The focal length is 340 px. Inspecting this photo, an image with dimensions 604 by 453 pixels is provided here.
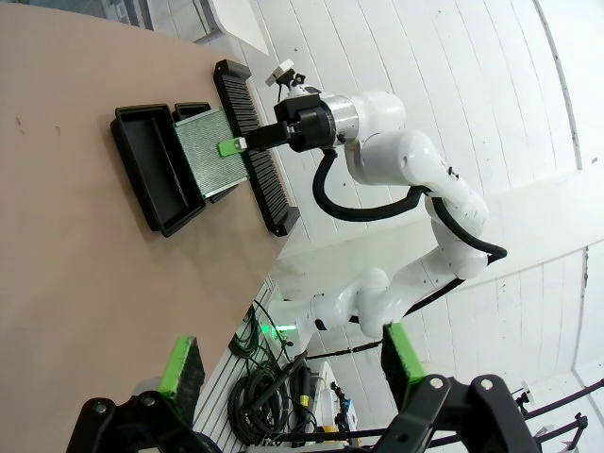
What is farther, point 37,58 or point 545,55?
point 545,55

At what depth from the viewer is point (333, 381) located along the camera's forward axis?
132.0 centimetres

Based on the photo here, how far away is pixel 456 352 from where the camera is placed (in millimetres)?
2384

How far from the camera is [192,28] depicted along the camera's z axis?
1891mm

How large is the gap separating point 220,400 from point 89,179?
59.2 centimetres

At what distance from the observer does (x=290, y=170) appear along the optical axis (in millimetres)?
2066

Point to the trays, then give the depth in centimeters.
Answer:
[142, 166], 45.4 centimeters

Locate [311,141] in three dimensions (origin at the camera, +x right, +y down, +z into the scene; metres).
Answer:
(0.016, -0.142, 0.525)

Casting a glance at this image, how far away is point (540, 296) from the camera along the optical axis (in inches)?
82.85

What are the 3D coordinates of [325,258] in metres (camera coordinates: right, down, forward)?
(0.147, 0.170, 2.157)

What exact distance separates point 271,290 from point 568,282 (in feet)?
7.658

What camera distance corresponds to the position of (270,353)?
0.993 metres

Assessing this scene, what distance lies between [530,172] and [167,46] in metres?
2.144

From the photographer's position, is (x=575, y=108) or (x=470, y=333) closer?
(x=575, y=108)

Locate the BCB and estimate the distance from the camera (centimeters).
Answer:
(203, 150), 46.7 centimeters

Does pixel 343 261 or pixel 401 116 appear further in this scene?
pixel 343 261

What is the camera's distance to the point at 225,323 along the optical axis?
571 mm

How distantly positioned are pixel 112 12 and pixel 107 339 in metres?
2.075

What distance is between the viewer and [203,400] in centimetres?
66.1
